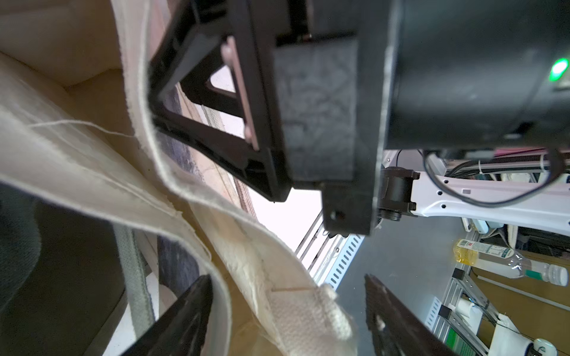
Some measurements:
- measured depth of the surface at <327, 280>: 42.7cm
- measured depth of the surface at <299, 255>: 40.7cm
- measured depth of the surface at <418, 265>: 55.3cm
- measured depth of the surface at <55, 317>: 16.0cm
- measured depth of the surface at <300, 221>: 41.1cm
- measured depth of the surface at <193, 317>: 7.8cm
